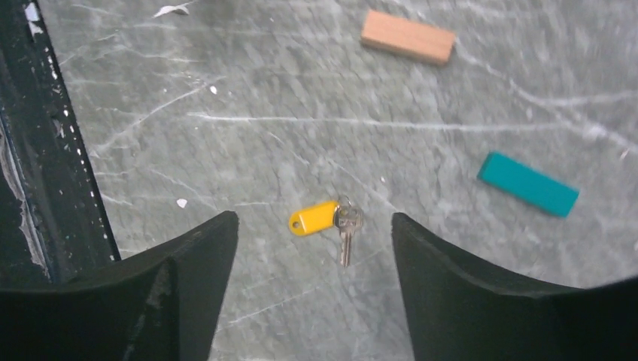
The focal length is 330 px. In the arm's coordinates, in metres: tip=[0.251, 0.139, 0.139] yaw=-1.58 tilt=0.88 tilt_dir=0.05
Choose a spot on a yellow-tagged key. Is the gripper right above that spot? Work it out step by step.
Yellow-tagged key: pixel (328, 221)
Spot straight below the gripper: (330, 202)
Error right in the picture ≈ -0.002 m
Error up in the picture ≈ -0.017 m
Picture right, in the arm's axes = (cos(yaw), sin(yaw)) = (cos(-1.58), sin(-1.58)) = (-0.009, -1.000)
Picture up, in the arm's axes = (-sin(yaw), cos(yaw)) = (1.000, -0.009)
Move = error right · picture right + error up · picture up = -0.002 · (-0.009, -1.000) + (-0.017) · (1.000, -0.009) = (-0.017, 0.002) m
New position = tip + move = (0.251, 0.139) + (-0.017, 0.002) = (0.234, 0.141) m
Length of the move = √((-0.017)² + 0.002²) = 0.017 m
Lined up (within 0.02 m)? 0.017 < 0.02, so yes
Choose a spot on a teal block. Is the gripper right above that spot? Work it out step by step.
Teal block: pixel (528, 184)
Spot straight below the gripper: (330, 202)
Error right in the picture ≈ 0.162 m
Error up in the picture ≈ 0.014 m
Picture right, in the arm's axes = (cos(yaw), sin(yaw)) = (cos(-1.58), sin(-1.58)) = (-0.009, -1.000)
Picture up, in the arm's axes = (-sin(yaw), cos(yaw)) = (1.000, -0.009)
Move = error right · picture right + error up · picture up = 0.162 · (-0.009, -1.000) + 0.014 · (1.000, -0.009) = (0.013, -0.162) m
New position = tip + move = (0.251, 0.139) + (0.013, -0.162) = (0.264, -0.023) m
Length of the move = √(0.013² + (-0.162)²) = 0.163 m
Lined up (within 0.02 m)? 0.163 ≥ 0.02, so no
